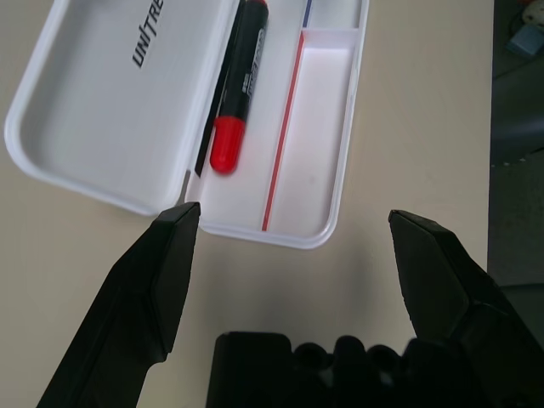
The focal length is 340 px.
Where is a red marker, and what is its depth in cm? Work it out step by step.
Pixel: (239, 86)
Edges: (224, 83), (252, 89)
Size in the image = sqrt((252 - 224)^2 + (89 - 83)^2) = 29 px
Real size: about 1.8 cm
Distance = focal length * real size / size in the image = 340 * 1.8 / 29 = 21.1 cm
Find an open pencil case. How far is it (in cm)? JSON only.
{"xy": [327, 161], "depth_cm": 19.3}
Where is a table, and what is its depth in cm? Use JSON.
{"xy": [68, 229], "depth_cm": 21.6}
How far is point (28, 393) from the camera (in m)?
0.189
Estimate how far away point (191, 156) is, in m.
0.201
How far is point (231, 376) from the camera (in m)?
0.060
